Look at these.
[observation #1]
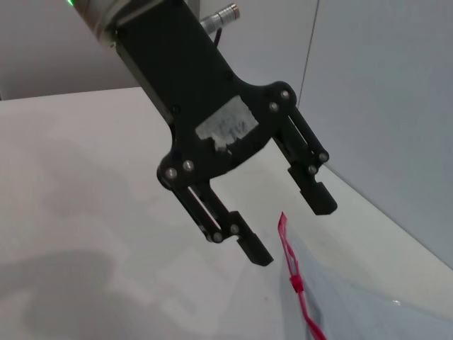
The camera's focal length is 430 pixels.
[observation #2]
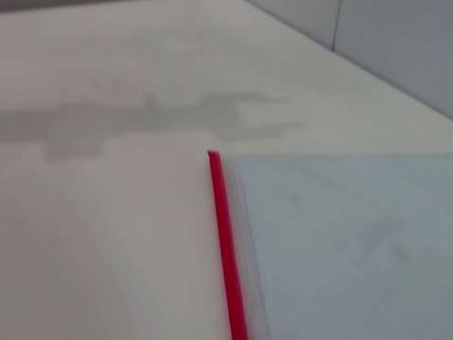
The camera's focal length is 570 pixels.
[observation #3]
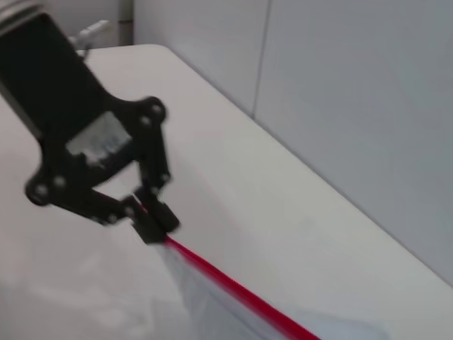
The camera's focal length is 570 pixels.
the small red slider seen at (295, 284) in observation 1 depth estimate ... 42.2 cm
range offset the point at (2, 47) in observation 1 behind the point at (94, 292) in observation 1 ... 34.6 cm
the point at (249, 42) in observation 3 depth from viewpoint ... 69.0 cm
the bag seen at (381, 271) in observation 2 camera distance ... 34.4 cm
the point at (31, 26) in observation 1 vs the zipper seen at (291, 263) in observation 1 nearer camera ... the zipper seen at (291, 263) in observation 1
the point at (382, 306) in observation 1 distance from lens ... 41.0 cm
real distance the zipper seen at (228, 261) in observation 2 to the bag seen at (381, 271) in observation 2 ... 9.1 cm
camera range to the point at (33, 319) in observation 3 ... 42.7 cm
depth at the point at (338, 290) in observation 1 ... 42.2 cm
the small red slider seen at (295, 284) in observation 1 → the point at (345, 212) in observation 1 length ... 14.8 cm
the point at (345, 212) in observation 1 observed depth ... 53.1 cm
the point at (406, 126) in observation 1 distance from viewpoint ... 49.2 cm
